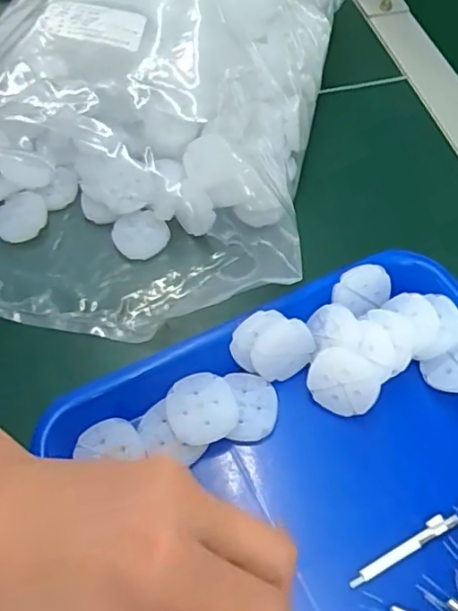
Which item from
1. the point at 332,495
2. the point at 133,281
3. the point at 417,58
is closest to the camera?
the point at 332,495

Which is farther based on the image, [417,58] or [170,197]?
[417,58]

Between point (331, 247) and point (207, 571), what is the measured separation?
246 millimetres

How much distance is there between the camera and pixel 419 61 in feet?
1.845

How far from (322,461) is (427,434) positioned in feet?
0.185

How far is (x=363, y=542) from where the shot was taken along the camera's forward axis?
0.894ft

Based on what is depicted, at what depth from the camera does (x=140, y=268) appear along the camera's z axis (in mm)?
359

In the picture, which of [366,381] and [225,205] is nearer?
[366,381]

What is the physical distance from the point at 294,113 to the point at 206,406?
0.203 m

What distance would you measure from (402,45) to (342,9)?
11.0 centimetres

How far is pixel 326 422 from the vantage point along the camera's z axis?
0.991 ft

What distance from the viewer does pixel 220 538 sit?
19.0 cm

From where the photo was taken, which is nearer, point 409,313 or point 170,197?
point 409,313

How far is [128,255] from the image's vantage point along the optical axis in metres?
0.364

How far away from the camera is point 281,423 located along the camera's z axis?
305mm

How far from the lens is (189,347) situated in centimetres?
29.8

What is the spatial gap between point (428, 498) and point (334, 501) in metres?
0.045

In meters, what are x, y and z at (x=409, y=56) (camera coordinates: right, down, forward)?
(0.181, -0.250, 0.555)

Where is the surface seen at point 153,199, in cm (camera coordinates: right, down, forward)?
(-5.0, -7.1, 36.5)

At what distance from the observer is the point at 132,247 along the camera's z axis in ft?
1.197

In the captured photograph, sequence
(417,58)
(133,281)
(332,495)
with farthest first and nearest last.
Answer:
(417,58) > (133,281) > (332,495)

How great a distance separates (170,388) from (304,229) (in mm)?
150

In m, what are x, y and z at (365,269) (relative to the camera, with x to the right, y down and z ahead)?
(0.075, -0.020, 0.314)
